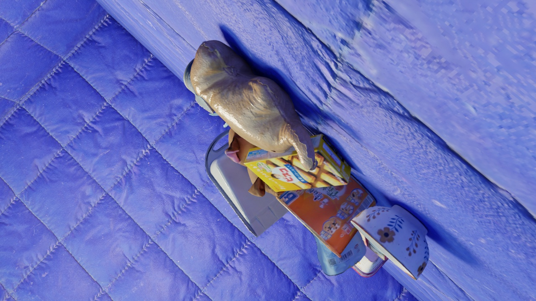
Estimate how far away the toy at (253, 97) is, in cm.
50.4
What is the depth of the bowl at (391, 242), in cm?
52.9
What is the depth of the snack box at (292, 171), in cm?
58.0
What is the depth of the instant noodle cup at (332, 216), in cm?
66.6
